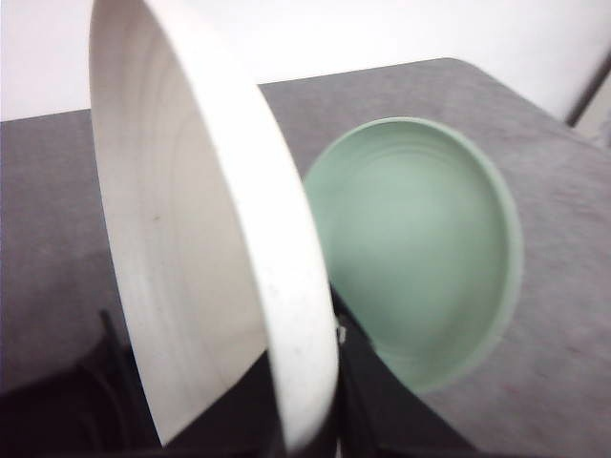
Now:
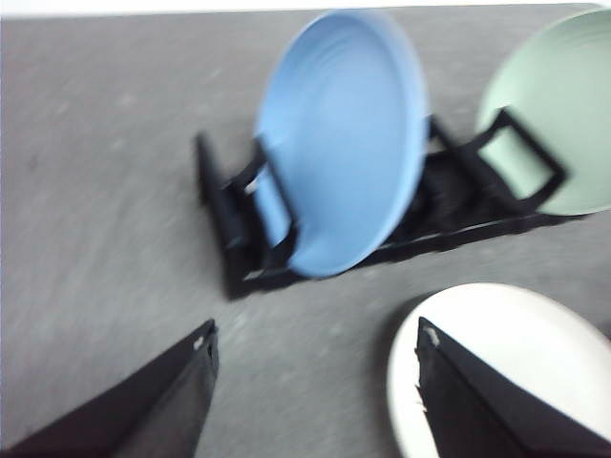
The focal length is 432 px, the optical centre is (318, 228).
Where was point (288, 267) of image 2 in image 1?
out of view
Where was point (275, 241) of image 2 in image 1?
out of view
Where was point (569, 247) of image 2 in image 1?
hidden
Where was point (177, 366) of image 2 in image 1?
on the gripper
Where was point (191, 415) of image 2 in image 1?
on the gripper
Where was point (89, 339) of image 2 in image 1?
out of view
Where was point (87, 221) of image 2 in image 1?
out of view
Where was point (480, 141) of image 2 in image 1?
hidden
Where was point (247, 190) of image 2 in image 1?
out of view
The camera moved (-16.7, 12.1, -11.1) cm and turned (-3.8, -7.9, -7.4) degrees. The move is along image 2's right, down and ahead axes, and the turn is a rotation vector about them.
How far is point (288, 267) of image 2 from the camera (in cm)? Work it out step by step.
In image 1: out of view, so can't triangulate
Estimated depth ≈ 35.7 cm
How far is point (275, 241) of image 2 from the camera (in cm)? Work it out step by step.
In image 1: out of view, so can't triangulate
Estimated depth ≈ 37.5 cm
